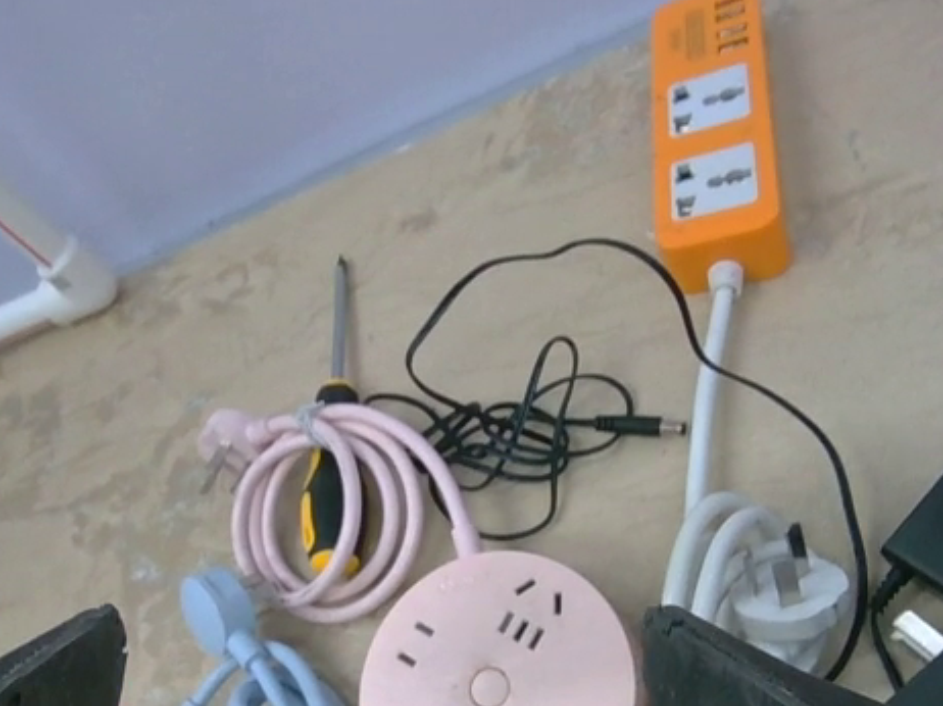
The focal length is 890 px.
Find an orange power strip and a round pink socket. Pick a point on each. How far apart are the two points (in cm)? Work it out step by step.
Orange power strip: pixel (719, 137), depth ≈ 37.2 cm
Round pink socket: pixel (501, 692), depth ≈ 30.1 cm
Difference across the image ≈ 24.0 cm
Depth difference = 37.2 - 30.1 = 7.1 cm
Total distance = √(difference across the image² + depth difference²) = √(24.0² + 7.1²) = 25.0 cm
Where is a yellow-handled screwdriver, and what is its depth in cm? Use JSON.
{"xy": [323, 507], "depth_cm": 38.0}
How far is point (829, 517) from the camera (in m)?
0.307
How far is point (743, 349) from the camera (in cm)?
35.3
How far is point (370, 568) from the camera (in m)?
0.373
